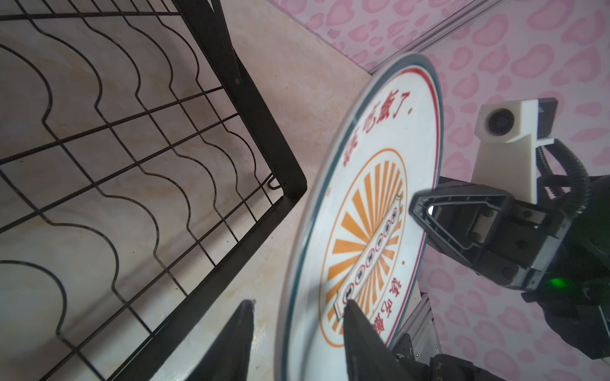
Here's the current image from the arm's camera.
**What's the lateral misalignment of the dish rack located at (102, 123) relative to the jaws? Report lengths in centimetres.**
17.7 cm left

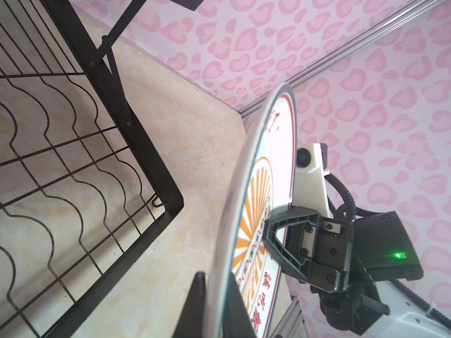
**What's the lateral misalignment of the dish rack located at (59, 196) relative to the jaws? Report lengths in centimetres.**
19.3 cm left

